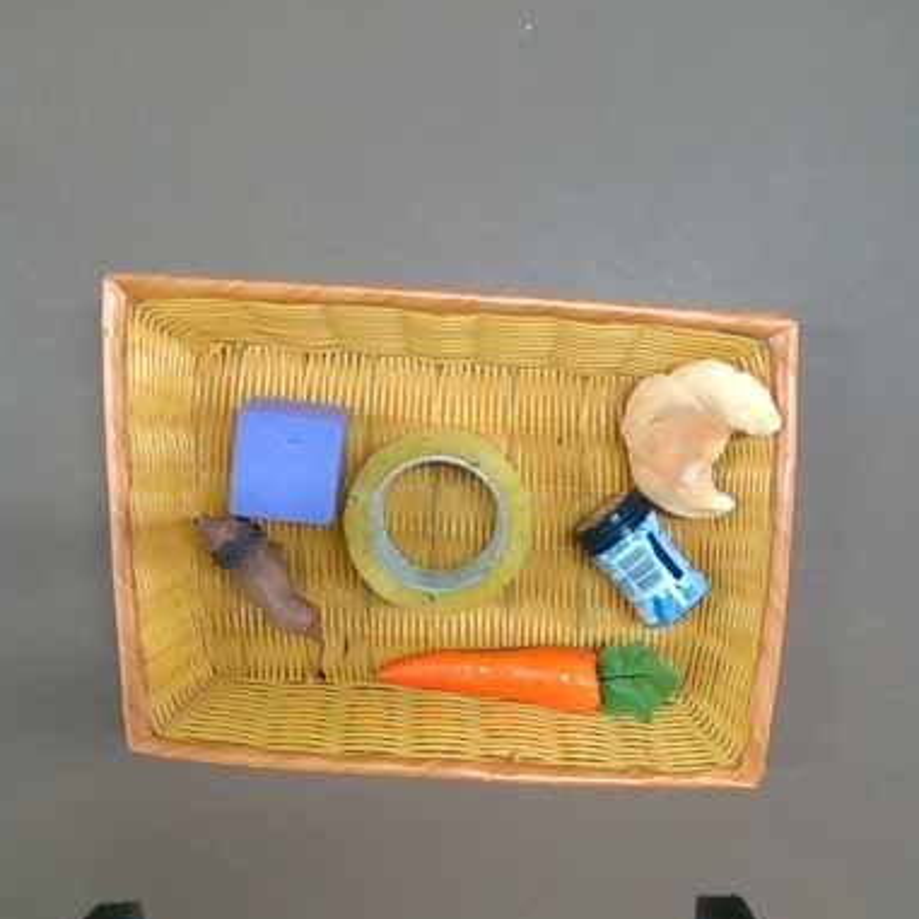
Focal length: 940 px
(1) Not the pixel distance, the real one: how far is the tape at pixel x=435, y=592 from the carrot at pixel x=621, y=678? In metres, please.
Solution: About 0.127 metres.
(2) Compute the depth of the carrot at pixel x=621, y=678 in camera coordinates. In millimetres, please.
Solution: Estimated at 579 millimetres.
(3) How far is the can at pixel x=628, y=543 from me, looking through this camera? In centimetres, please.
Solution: Somewhere near 55.8 centimetres.
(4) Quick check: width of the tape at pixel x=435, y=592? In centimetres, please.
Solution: 11.1 centimetres
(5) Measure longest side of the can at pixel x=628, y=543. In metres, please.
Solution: Estimated 0.083 metres.
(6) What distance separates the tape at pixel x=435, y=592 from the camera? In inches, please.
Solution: It's 22.5 inches away.
